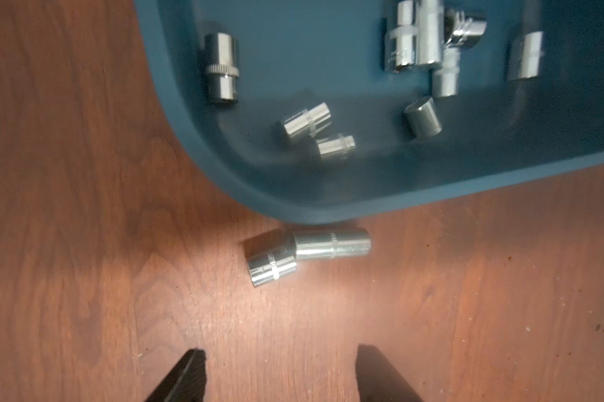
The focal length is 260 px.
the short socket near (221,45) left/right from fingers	Left by 2.9 cm.
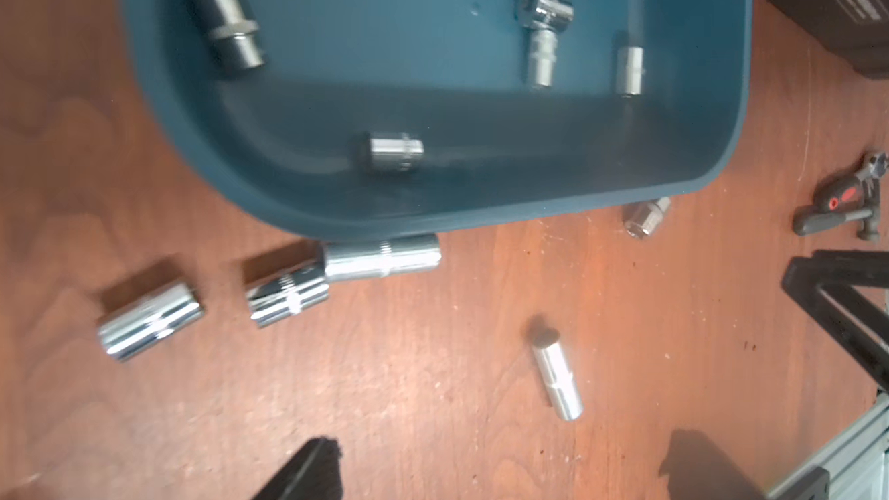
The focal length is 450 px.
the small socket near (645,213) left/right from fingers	Right by 8.3 cm.
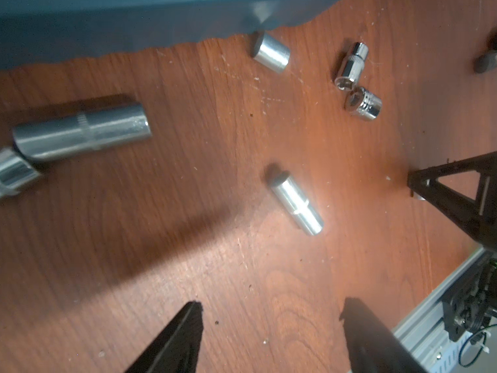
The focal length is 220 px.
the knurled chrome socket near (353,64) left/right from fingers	Right by 5.7 cm.
